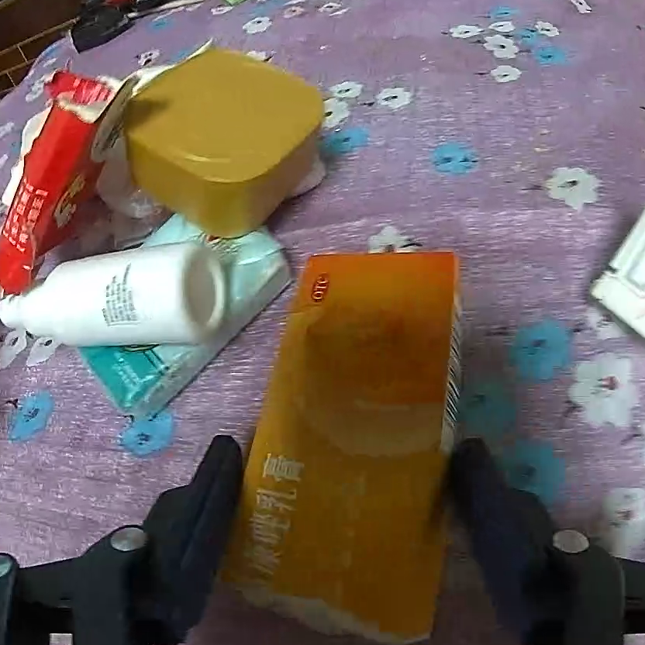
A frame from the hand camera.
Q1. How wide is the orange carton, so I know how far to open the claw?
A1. 4 centimetres

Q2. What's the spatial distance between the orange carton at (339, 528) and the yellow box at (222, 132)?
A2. 12 centimetres

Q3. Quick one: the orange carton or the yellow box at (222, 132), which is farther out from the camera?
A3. The yellow box

